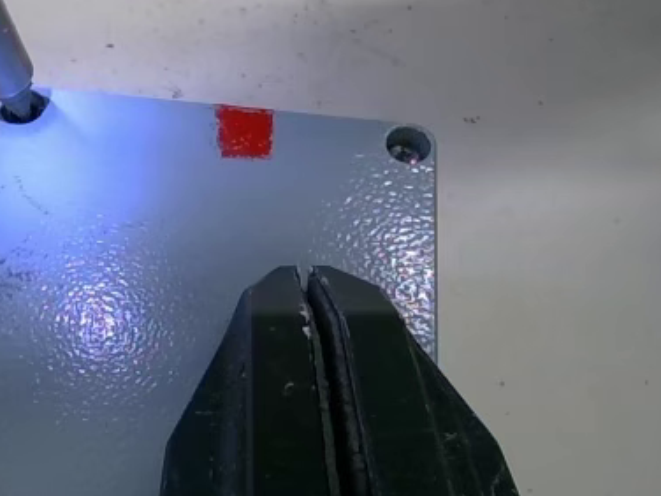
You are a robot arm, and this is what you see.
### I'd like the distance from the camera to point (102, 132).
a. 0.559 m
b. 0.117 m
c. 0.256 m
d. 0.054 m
b.

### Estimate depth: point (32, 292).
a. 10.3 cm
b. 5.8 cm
a.

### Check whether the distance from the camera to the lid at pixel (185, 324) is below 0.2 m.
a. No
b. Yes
b.

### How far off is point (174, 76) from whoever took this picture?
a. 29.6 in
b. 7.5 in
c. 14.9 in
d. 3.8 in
b.

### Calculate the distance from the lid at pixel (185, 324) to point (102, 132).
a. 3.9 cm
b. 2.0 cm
a.

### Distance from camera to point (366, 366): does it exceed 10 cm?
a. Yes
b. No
b.

